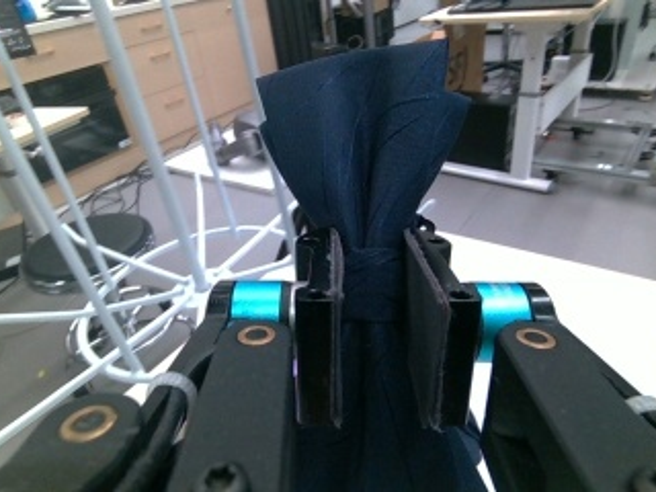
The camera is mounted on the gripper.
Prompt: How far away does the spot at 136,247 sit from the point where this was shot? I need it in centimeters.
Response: 109.1 cm

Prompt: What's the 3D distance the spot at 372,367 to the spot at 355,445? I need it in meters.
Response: 0.015 m

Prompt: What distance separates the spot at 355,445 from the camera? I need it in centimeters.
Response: 8.8 cm

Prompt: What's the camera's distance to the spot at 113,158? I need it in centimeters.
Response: 253.5 cm

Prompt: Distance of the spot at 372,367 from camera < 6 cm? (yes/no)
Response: No

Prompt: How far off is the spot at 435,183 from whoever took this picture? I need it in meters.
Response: 2.089 m

